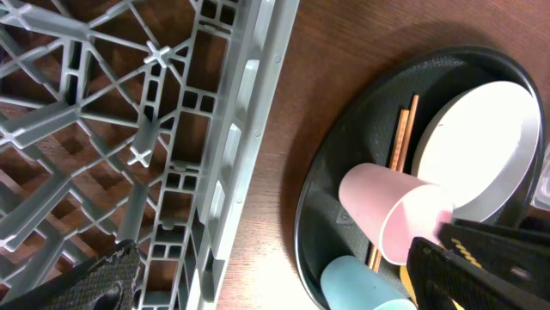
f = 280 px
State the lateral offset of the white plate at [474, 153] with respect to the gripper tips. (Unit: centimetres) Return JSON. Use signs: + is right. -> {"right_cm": 25.4}
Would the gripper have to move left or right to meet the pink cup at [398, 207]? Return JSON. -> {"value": "right"}
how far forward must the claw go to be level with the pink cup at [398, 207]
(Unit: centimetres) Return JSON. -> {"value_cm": 12.6}
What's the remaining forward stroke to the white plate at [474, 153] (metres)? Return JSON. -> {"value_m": 0.248}
